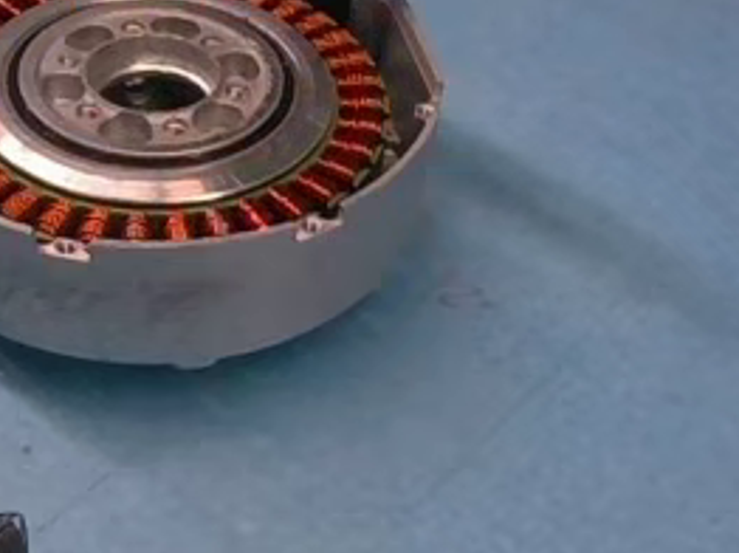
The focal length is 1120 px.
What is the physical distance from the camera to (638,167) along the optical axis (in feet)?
0.804

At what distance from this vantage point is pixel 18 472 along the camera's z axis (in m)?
0.168

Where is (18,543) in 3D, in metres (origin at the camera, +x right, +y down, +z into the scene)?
(-0.032, 0.025, 0.099)

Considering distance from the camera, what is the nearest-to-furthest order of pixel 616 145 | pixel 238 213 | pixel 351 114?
1. pixel 238 213
2. pixel 351 114
3. pixel 616 145

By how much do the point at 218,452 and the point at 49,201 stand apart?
47 millimetres

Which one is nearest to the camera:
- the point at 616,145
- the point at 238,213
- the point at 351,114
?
the point at 238,213

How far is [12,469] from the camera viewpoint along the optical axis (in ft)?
0.553

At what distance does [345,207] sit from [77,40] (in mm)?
66

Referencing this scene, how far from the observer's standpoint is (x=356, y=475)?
0.582 feet

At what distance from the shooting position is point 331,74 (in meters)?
0.201

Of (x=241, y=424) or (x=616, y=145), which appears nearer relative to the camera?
(x=241, y=424)

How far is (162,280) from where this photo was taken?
159 millimetres

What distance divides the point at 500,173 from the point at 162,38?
75 millimetres

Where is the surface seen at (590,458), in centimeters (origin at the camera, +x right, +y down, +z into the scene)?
(3.7, 3.0, 18.7)

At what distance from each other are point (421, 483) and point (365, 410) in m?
0.016

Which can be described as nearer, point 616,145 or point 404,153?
point 404,153

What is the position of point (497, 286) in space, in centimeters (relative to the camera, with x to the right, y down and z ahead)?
(2.4, 0.2, 21.2)

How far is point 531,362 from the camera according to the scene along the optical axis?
0.655ft

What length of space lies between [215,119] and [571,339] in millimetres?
74

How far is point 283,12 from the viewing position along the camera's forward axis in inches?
8.34

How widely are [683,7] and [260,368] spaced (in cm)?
17.0

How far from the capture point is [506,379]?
19.6 cm
